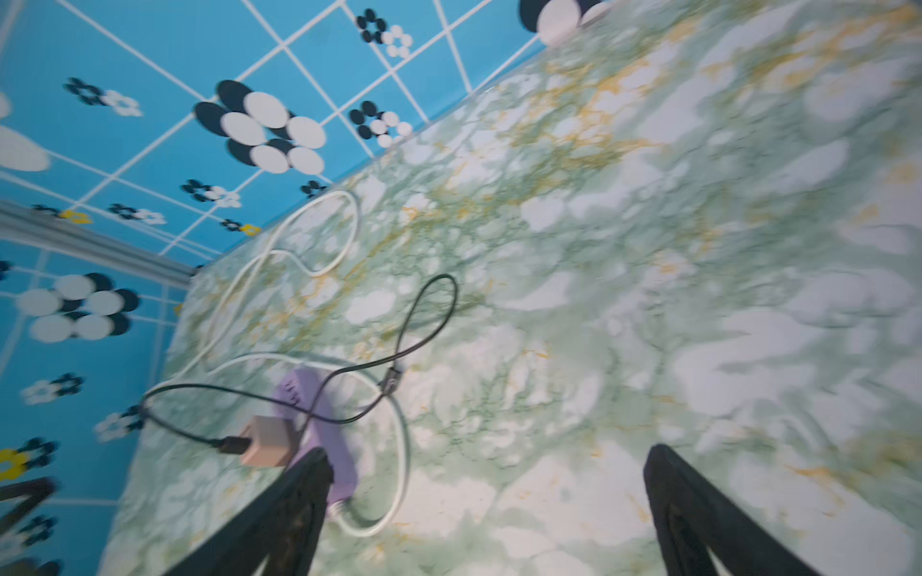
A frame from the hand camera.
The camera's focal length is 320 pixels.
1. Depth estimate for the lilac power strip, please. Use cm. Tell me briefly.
That's 38.0 centimetres.
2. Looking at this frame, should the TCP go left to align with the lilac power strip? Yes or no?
Yes.
